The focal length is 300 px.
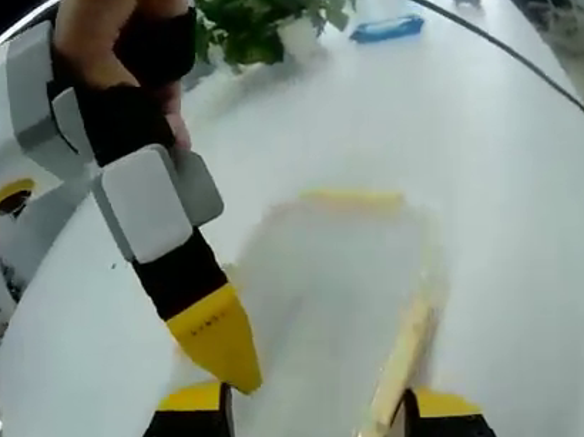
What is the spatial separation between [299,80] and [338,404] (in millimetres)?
575

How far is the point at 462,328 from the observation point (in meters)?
0.15

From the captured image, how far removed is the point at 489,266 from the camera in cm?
17.0

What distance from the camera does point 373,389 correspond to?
15.4cm

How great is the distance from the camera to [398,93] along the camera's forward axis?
1.227 ft

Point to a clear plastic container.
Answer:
(328, 360)

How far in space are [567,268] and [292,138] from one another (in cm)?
34.9

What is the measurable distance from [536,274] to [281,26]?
0.61m

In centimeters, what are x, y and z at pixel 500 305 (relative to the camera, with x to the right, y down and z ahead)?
(12.9, 5.2, 14.9)

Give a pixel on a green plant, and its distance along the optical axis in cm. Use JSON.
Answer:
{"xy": [264, 12], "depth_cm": 50.4}

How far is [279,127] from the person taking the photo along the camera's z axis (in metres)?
0.44

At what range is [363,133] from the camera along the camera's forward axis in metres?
0.34

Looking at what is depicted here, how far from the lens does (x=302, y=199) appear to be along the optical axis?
300 mm

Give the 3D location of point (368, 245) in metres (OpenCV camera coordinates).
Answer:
(0.059, 0.021, 0.229)

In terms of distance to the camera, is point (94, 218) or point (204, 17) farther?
point (94, 218)

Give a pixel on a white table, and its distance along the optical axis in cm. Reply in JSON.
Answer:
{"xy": [520, 190], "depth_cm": 19.5}

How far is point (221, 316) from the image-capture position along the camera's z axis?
0.303 feet

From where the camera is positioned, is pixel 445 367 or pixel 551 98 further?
pixel 551 98

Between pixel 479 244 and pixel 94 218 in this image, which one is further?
pixel 94 218

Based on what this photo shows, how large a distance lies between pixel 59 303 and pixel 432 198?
63.9 cm
